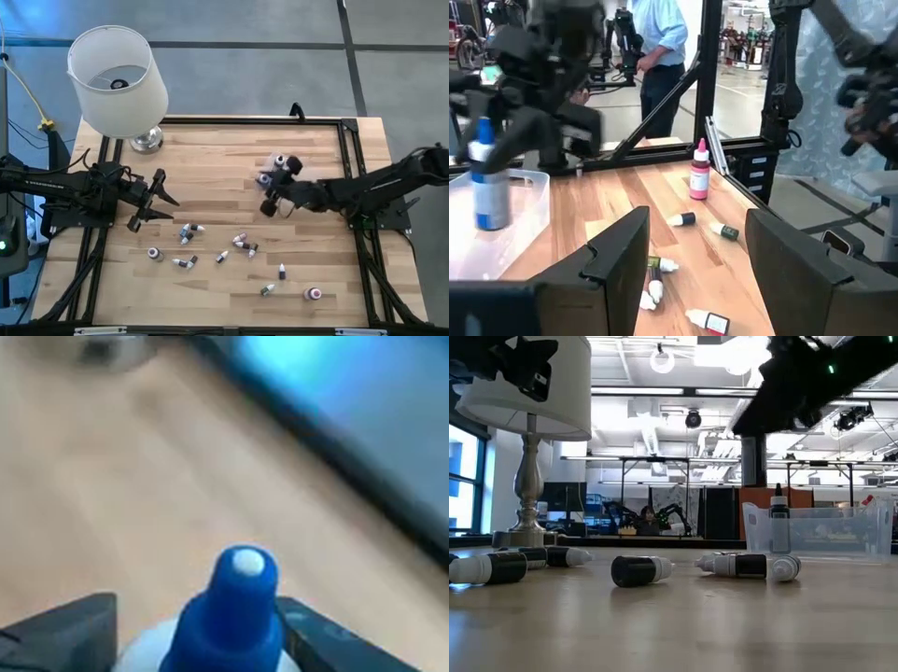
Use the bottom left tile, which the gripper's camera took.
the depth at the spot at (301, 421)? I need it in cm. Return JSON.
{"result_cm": 50.5}

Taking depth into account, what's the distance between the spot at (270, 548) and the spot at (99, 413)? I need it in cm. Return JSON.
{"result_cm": 16.0}

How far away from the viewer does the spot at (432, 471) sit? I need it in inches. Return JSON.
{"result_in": 85.9}

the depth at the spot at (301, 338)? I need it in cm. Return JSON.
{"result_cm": 268.6}

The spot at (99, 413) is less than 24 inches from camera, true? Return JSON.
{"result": true}

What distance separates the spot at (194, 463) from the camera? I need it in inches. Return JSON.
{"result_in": 17.5}

